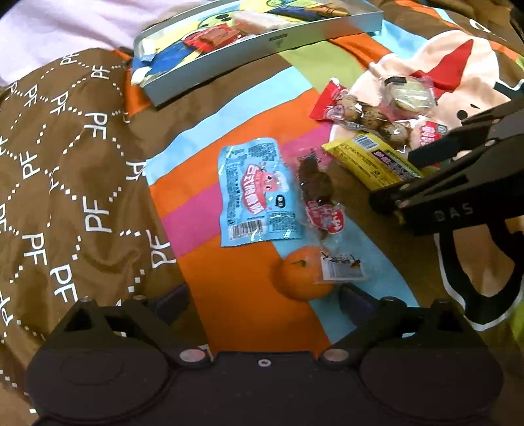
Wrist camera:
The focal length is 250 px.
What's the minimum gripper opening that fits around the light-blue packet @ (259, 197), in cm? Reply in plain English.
Side to side, the width of the light-blue packet @ (259, 197) is about 5.7 cm.
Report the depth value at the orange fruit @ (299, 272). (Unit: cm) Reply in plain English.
The z-distance from the camera to the orange fruit @ (299, 272) is 14.2 cm.
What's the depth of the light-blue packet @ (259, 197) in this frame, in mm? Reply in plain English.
From the lens, the light-blue packet @ (259, 197) is about 188 mm away.
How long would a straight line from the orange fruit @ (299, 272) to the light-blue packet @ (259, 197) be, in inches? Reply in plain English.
A straight line from the orange fruit @ (299, 272) to the light-blue packet @ (259, 197) would be 2.8 in long.
